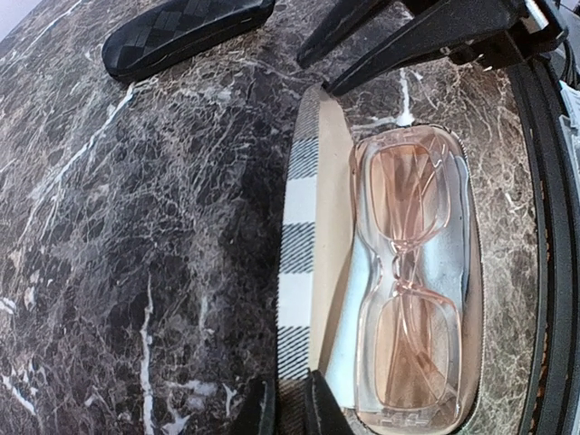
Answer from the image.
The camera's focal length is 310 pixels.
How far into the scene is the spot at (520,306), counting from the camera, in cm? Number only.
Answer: 15.2
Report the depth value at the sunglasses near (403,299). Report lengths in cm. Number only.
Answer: 11.8
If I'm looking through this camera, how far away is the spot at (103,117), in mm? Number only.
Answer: 213
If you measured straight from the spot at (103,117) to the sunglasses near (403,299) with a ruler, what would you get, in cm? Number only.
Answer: 24.4
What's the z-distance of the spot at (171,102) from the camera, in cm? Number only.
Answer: 21.4
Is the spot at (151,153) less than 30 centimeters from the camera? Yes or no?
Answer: Yes.
